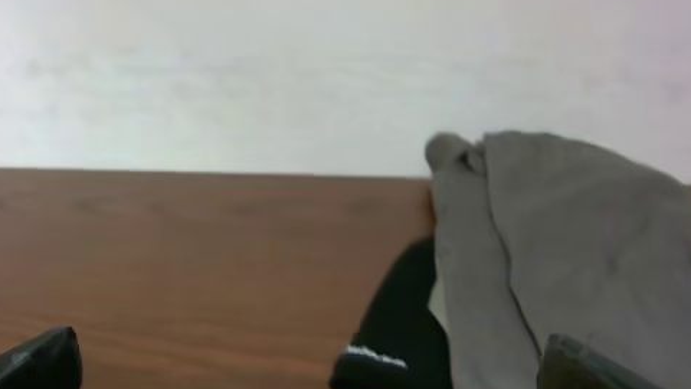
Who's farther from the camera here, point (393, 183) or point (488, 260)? point (393, 183)
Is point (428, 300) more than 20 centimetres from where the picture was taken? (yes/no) yes
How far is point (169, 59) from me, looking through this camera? roughly 57.1 centimetres
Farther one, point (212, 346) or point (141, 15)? point (141, 15)
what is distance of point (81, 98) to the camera roughly 59.6 centimetres
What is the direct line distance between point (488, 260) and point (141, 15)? roughly 48.0 centimetres
